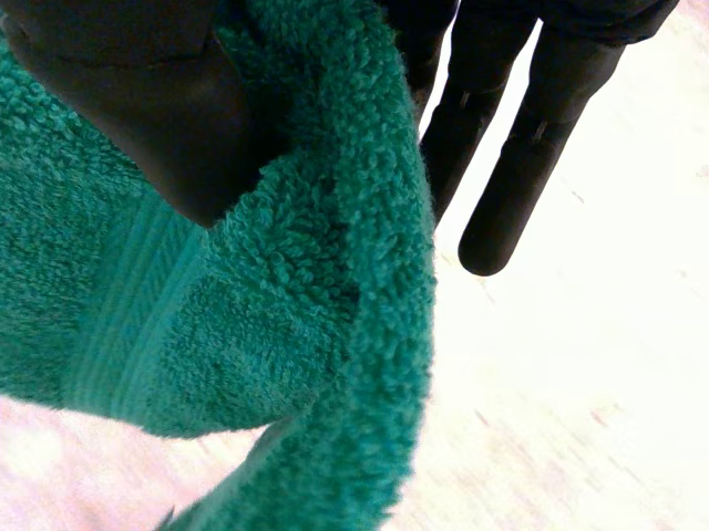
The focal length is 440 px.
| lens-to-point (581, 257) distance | 583 mm |
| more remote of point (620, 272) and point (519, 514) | Point (620, 272) |
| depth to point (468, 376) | 502 mm |
